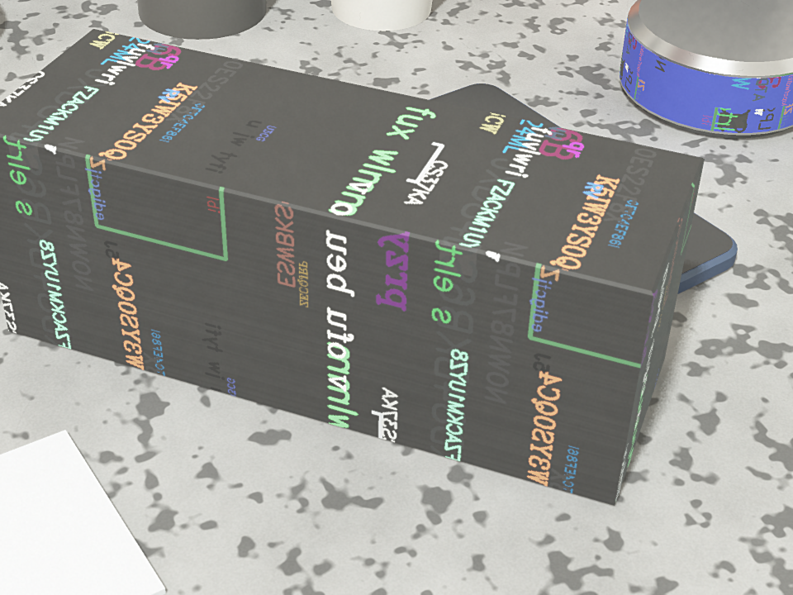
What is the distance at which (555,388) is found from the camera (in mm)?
357

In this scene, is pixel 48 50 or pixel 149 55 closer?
pixel 149 55

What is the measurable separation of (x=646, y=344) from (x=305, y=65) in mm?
282

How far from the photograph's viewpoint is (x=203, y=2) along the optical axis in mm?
584

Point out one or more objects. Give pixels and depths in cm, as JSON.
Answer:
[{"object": "box", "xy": [347, 253], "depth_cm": 35.6}]

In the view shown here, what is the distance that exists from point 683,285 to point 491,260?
0.13 meters

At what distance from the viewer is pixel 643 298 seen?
0.33 m

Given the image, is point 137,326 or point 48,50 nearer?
point 137,326

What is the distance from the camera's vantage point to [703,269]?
455 mm

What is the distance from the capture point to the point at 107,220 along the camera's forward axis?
0.38 metres

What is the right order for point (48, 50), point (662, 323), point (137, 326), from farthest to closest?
point (48, 50) > point (137, 326) > point (662, 323)

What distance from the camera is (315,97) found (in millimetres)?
400

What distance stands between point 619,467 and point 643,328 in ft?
0.16

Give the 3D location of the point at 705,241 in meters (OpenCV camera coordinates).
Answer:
(0.110, -0.020, 0.466)

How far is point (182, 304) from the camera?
392 mm

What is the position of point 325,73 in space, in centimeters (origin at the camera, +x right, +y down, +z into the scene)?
(-3.1, -9.8, 57.3)

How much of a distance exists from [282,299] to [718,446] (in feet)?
0.46

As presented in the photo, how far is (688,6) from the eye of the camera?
554 millimetres
